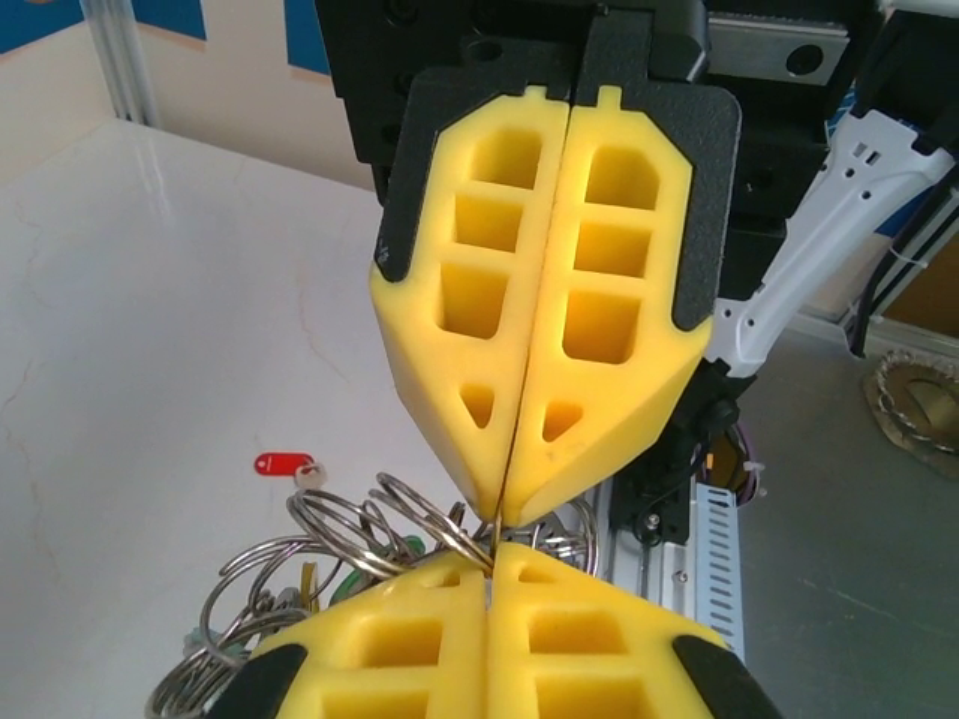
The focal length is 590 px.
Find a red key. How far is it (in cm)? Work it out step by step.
Pixel: (271, 463)
Endpoints: (253, 464), (306, 464)
Apparent size = 306 - 253 = 53 px
True size ≈ 4.4 cm
Distance = focal length · true size / apparent size = 590 · 4.4 / 53 = 49.0 cm
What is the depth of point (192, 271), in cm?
64.5
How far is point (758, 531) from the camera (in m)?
0.538
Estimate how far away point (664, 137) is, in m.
0.089
